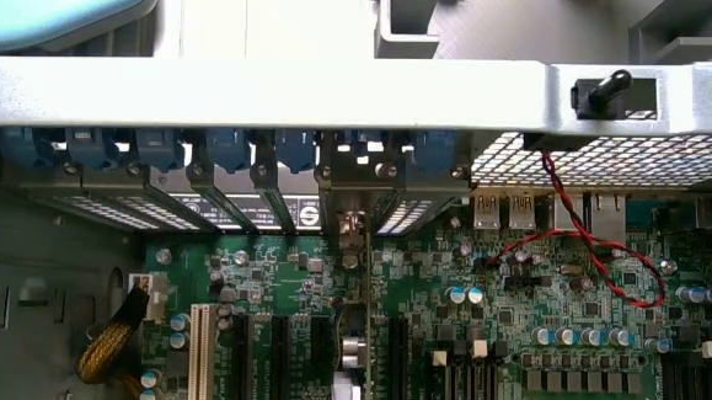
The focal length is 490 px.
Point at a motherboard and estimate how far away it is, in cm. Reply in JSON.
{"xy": [513, 360], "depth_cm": 25.4}
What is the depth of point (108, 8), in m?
0.26
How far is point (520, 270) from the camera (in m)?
0.26
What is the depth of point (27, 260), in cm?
17.2
